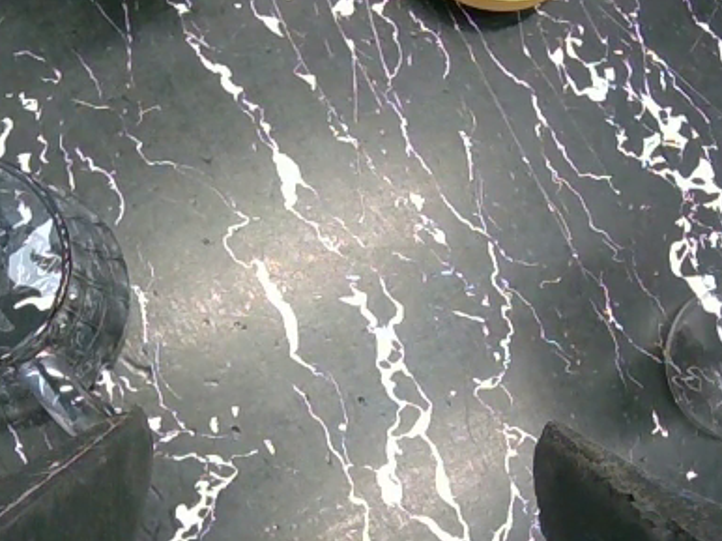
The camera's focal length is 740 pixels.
1. The gripper tips — how far from the handle seen at (43, 375)? Measure in cm. Reply in plain English.
Straight-line range from the fingertips to the handle seen at (43, 375): 15.7 centimeters.
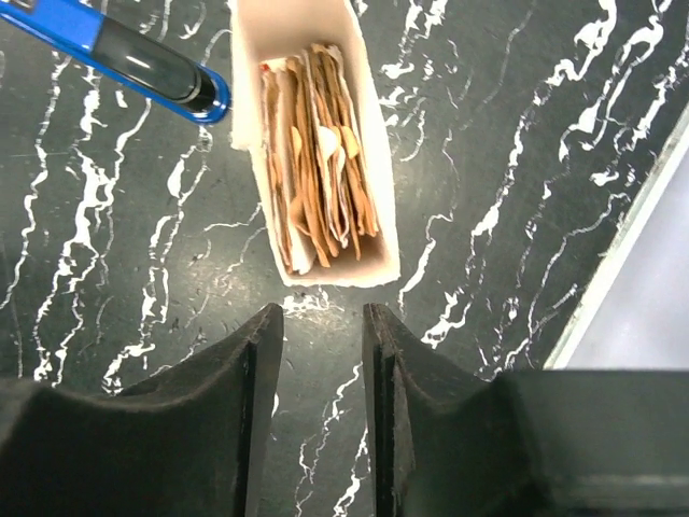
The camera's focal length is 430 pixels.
2. The gripper tips — how far from the coffee filter box seen at (307, 117)? Measure in cm. Reply in plain English.
Straight-line range from the fingertips to the coffee filter box seen at (307, 117): 10.2 centimeters.
